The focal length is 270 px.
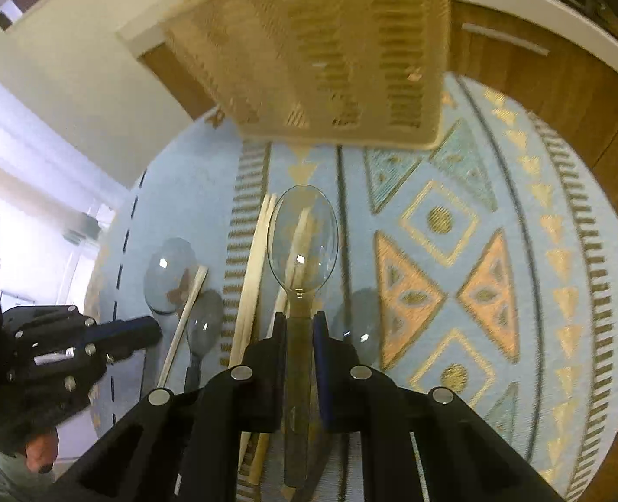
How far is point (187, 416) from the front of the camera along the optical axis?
2.43 inches

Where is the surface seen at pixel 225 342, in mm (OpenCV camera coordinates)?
(-60, 67, 179)

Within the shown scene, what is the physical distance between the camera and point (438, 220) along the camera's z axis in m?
0.165

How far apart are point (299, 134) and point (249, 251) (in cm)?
10.6

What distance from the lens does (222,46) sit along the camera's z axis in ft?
0.423

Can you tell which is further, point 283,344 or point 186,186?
point 186,186

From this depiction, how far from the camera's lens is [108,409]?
18.5 centimetres

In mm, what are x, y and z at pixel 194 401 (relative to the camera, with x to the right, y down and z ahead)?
(-35, 47, 67)

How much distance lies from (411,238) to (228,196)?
6.03 inches

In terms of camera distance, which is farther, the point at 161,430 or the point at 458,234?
the point at 458,234

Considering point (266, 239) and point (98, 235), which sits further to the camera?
point (98, 235)

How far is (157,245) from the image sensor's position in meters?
0.230

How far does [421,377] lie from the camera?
0.138 meters

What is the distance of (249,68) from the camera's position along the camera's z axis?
14.8cm

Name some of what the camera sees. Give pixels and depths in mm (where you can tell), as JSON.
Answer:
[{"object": "rug", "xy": [561, 236]}, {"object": "slotted basket", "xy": [323, 63], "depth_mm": 133}]

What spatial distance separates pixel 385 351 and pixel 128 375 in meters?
0.232

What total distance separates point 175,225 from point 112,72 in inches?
18.39

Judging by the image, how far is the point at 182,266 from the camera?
21.2cm
